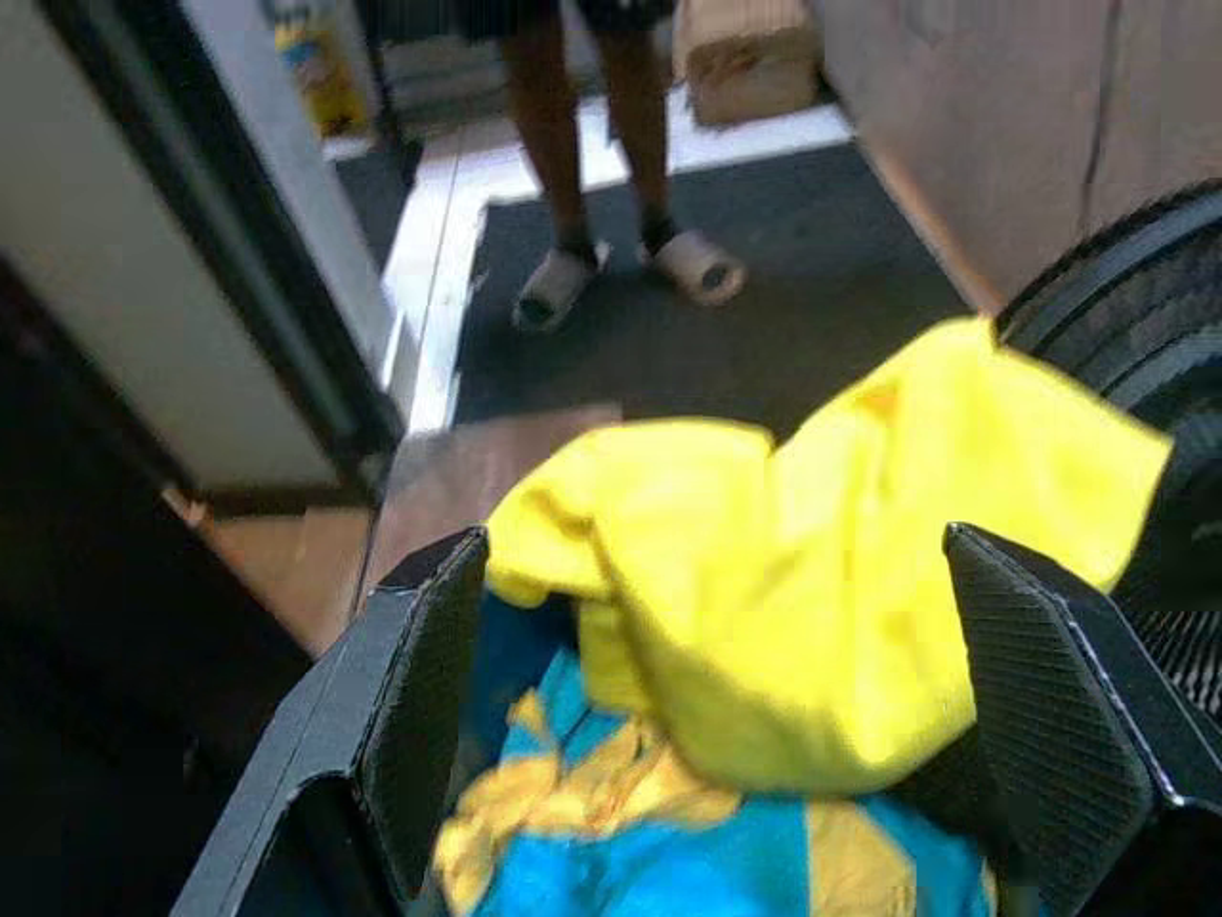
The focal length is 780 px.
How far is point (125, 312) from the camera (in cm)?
94.7
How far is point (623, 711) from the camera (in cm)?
43.9
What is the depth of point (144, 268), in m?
0.901
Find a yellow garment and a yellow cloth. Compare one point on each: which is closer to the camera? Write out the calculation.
Yellow garment: pixel (634, 778), depth ≈ 40.9 cm
Yellow cloth: pixel (760, 587), depth ≈ 34.3 cm
Comparison: 34.3 < 40.9
Closer: yellow cloth
